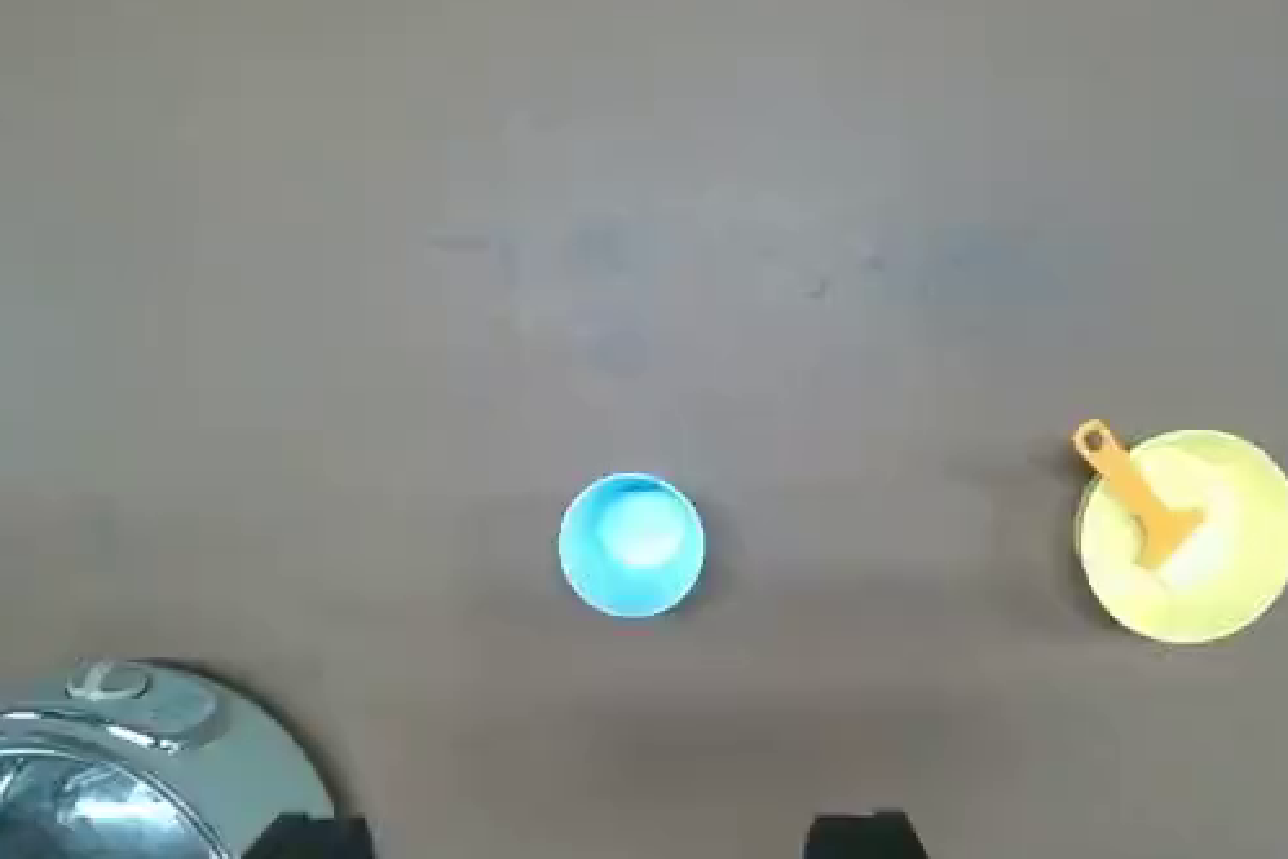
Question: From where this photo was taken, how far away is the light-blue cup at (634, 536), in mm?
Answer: 600 mm

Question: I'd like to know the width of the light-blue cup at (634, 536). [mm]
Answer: 80 mm

